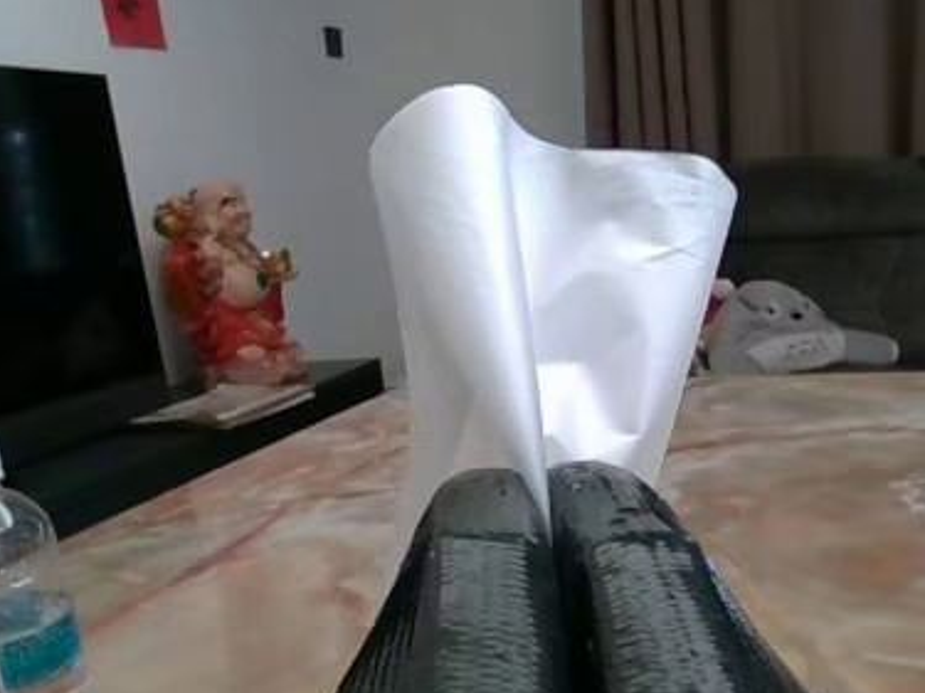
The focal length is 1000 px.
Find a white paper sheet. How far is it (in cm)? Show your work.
Pixel: (556, 267)
Opposite edges: (398, 307), (710, 278)
Span in the image = sqrt((710 - 398)^2 + (307 - 278)^2) = 313 px
Real span: about 4.3 cm
Distance = focal length * real span / span in the image = 1000 * 4.3 / 313 = 13.7 cm
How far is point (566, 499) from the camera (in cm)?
9.0
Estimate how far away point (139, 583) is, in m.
0.578
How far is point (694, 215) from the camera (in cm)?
13.8
